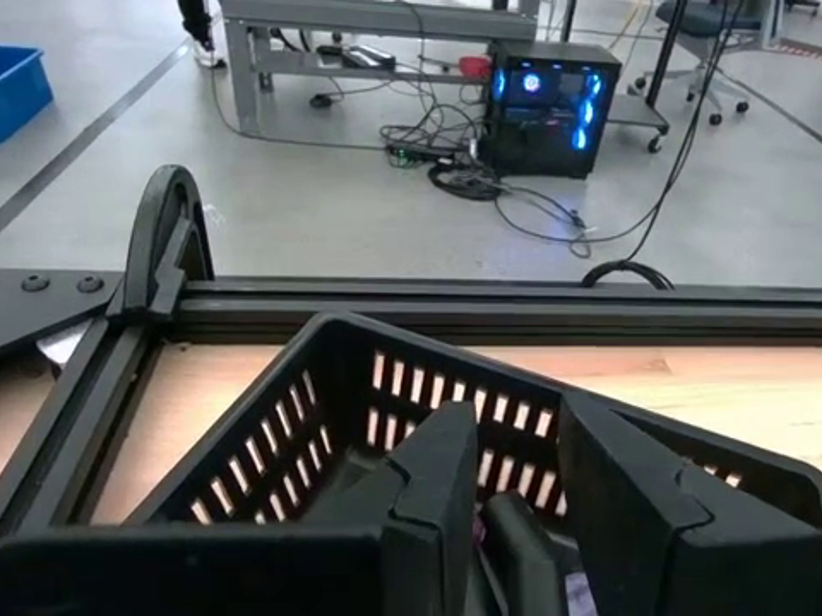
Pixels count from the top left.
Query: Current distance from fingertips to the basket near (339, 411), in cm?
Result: 9.3
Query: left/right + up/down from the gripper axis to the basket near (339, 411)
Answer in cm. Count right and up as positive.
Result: -5.2, -3.9
